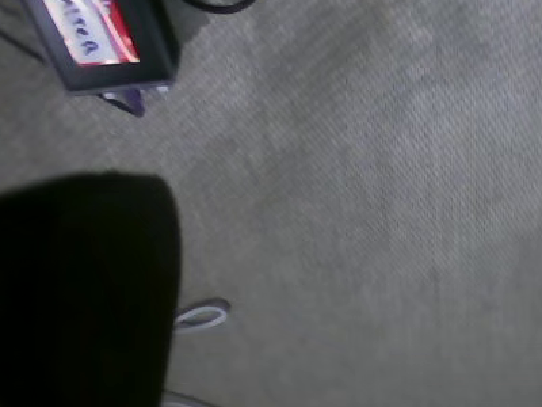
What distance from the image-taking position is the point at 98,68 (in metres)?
0.65

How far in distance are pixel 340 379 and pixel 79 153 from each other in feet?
1.62

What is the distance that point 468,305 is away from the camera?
970 mm

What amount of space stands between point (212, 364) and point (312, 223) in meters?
0.30

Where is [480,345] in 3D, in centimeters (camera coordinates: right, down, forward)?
(30.1, 20.3, 103.1)

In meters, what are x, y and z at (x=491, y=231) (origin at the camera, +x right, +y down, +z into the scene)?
(0.268, 0.032, 0.880)

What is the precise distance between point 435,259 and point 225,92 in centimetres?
33.5

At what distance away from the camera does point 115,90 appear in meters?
0.67

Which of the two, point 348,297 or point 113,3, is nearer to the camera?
point 113,3

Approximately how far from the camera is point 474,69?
0.74 meters

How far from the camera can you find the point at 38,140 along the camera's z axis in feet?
2.67

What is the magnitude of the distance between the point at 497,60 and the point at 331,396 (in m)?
0.59

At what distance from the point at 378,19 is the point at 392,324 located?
44.6cm

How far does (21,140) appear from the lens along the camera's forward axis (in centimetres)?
81.4

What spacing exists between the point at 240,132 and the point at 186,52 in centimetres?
9.9

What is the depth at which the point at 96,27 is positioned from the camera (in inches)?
24.59

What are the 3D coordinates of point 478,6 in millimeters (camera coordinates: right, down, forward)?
(194, -183, 692)

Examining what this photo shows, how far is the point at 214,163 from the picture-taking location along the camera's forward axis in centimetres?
82.3

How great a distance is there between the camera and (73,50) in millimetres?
640
